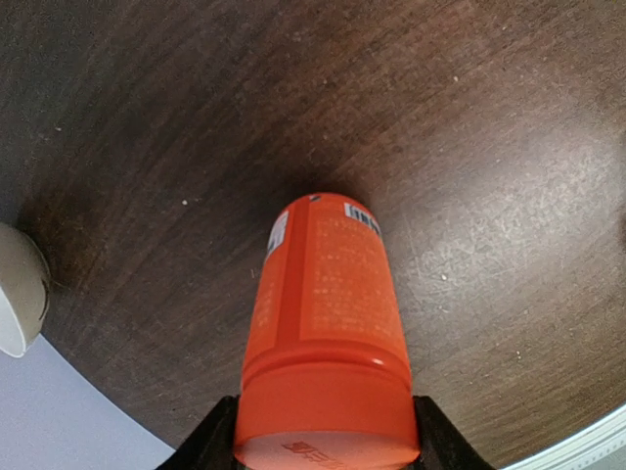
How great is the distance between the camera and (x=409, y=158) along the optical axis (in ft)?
0.498

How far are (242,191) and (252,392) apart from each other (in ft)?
0.384

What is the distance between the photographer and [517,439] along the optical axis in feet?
0.816

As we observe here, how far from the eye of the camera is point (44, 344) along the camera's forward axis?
0.917ft

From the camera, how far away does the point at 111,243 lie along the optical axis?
0.195m

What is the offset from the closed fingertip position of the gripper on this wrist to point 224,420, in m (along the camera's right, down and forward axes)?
(-0.027, -0.006, -0.016)

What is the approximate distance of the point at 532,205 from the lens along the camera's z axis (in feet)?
0.502

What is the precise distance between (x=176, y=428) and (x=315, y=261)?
0.312 m

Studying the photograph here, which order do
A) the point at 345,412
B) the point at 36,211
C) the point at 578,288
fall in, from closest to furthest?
the point at 345,412 → the point at 578,288 → the point at 36,211

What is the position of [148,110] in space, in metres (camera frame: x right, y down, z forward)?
(-0.095, -0.074, 0.153)

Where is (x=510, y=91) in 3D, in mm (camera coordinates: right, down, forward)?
(91, -74, 130)

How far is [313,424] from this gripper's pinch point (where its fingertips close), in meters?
0.035

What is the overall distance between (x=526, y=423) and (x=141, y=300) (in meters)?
0.348

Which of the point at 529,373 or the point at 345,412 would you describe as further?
the point at 529,373

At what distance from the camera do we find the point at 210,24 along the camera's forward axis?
0.131 meters

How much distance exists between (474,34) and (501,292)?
0.144 meters

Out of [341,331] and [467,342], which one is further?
[467,342]

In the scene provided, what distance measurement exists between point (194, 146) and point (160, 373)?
202 millimetres

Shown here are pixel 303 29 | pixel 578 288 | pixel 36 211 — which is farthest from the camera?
pixel 36 211

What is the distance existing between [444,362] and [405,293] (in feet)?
0.223

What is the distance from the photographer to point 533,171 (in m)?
0.145

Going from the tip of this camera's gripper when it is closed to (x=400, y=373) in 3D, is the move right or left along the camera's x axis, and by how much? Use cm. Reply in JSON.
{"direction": "right", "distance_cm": 1.9}

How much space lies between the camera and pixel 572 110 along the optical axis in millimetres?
127

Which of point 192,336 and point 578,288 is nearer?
point 578,288

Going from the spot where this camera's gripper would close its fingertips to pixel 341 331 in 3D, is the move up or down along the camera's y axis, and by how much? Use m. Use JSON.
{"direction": "up", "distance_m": 0.031}

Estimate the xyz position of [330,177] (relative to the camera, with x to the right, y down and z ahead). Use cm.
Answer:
(0.4, -3.3, 16.1)

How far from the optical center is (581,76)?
11.8cm
